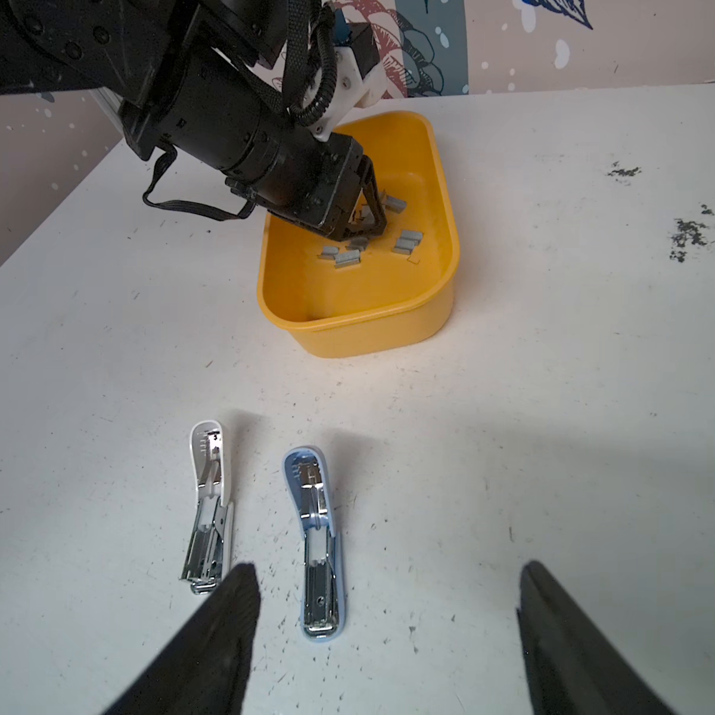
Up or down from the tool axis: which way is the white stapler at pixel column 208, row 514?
down
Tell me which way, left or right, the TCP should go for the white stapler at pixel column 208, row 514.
left
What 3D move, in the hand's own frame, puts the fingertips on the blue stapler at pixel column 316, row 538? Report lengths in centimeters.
left 4.5 cm; down 13.3 cm; forward 12.2 cm
